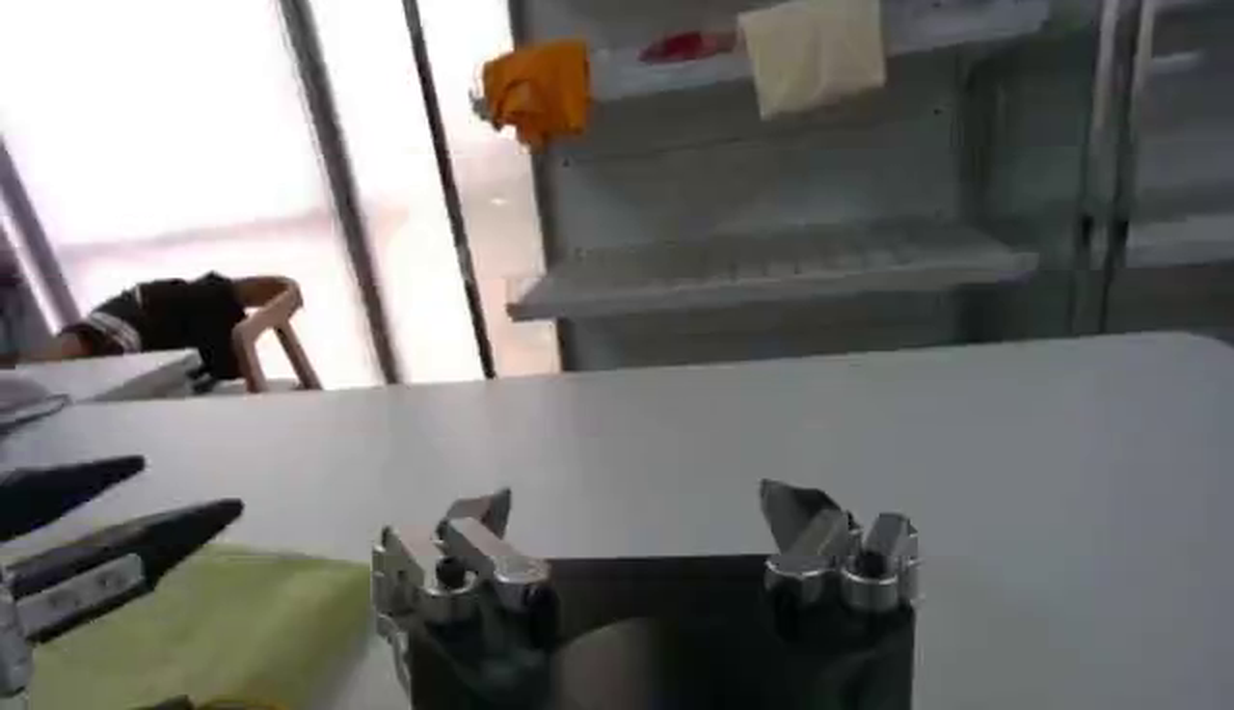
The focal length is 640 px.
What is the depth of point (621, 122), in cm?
140.2
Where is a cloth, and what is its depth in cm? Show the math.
Pixel: (812, 37)
Opposite edges: (752, 66), (880, 36)
Size in the image = √((880 − 752)² + (66 − 36)²) = 131 px
Real size ≈ 19.0 cm
Depth = focal length × real size ÷ size in the image = 640 × 19.0 ÷ 131 = 92.8 cm
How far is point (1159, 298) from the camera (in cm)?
127.0
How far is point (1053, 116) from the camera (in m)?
1.185
